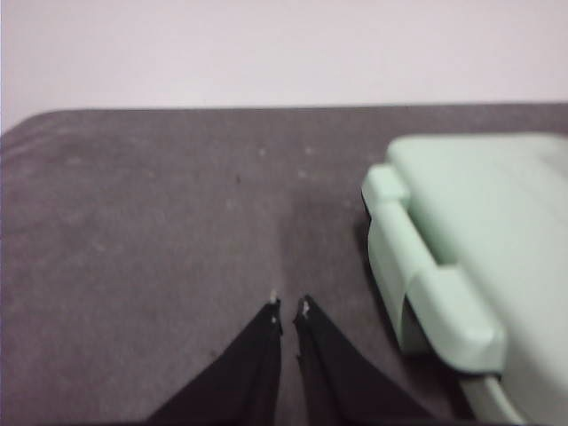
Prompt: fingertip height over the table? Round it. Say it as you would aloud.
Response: twelve centimetres

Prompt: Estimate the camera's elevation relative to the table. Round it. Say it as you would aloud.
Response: twenty-one centimetres

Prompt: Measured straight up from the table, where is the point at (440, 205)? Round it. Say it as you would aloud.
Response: eight centimetres

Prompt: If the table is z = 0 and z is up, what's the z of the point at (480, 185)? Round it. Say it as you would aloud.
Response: nine centimetres

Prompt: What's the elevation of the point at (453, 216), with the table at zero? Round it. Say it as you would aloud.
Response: nine centimetres

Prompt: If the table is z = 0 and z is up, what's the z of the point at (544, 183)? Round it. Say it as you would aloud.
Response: nine centimetres

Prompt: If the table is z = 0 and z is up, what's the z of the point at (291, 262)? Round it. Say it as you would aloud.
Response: zero centimetres

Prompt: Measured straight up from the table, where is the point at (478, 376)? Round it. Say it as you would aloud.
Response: five centimetres

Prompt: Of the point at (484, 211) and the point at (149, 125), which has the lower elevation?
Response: the point at (149, 125)

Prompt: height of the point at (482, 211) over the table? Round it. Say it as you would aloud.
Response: nine centimetres

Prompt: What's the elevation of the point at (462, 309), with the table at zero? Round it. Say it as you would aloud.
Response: eight centimetres

